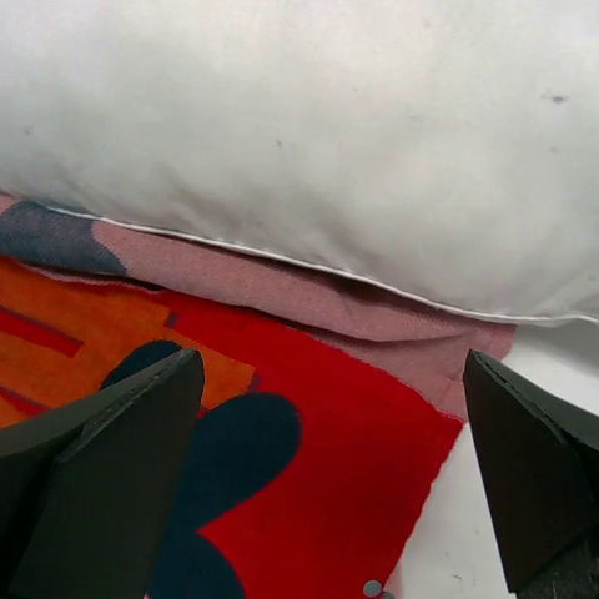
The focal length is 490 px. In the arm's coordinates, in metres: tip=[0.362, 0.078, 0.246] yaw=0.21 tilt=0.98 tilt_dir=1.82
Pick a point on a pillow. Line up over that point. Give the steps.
Pillow: at (504, 161)
Spot straight below the gripper: (360, 356)
Error right in the image ≈ 0.067 m
Error up in the image ≈ 0.086 m
Image right, in the arm's axes = (cos(yaw), sin(yaw)) = (cos(0.21), sin(0.21)) = (0.978, 0.208)
Image up, in the arm's axes = (-sin(yaw), cos(yaw)) = (-0.208, 0.978)
Move = error right * image right + error up * image up = 0.067 * (0.978, 0.208) + 0.086 * (-0.208, 0.978) = (0.048, 0.098) m
Goal = tip + move = (0.362, 0.078) + (0.048, 0.098) = (0.410, 0.176) m
Length of the move = sqrt(0.048^2 + 0.098^2) = 0.109 m
Lined up already (within 0.02 m)? 0.109 >= 0.02, so no
